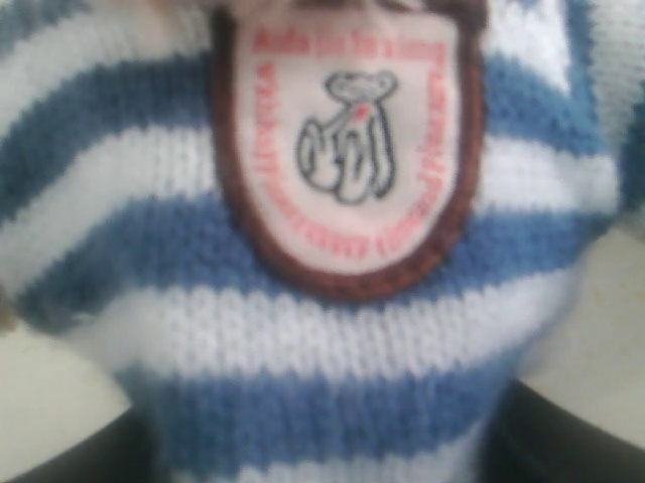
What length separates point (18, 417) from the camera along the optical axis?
0.831 feet

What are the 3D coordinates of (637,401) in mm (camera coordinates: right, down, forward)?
(139, 81, 220)

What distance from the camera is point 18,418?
25.3 cm

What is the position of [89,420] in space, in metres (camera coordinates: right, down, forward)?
(-0.115, 0.100, 0.249)

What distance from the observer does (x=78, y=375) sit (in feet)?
0.830

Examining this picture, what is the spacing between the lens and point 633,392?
221mm

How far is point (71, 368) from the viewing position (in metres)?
0.254

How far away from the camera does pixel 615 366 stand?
0.733ft

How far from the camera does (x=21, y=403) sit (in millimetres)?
254

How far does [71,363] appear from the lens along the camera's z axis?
0.254m

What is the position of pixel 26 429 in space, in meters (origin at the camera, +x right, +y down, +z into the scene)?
(-0.148, 0.106, 0.252)

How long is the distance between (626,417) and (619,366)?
0.022 metres

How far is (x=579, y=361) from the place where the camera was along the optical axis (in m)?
0.225
